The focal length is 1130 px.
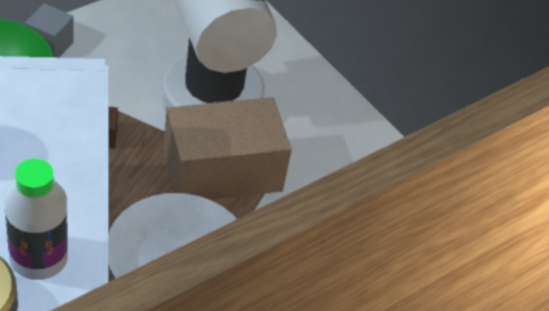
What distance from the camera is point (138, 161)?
1.282 metres

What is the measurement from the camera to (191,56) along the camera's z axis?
1282 mm

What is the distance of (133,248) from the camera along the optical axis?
119.0 cm

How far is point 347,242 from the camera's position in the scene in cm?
52.6

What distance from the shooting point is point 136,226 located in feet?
3.950
